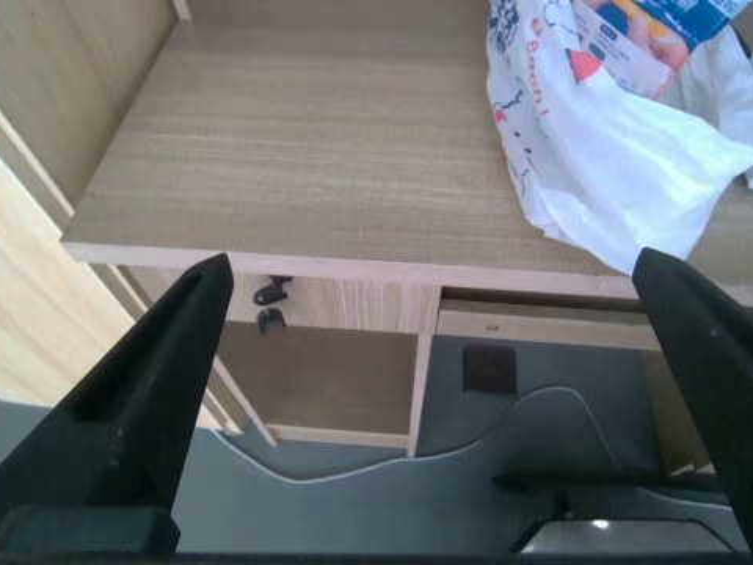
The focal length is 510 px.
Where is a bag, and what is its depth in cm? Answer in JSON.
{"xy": [625, 167], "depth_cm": 34.3}
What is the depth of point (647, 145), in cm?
32.8
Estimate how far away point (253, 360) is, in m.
0.830
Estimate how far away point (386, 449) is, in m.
1.020
